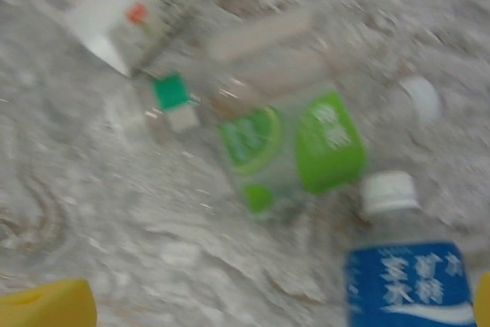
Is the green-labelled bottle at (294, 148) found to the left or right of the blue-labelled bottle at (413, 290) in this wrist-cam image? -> left
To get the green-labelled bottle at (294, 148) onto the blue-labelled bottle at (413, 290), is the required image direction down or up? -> down
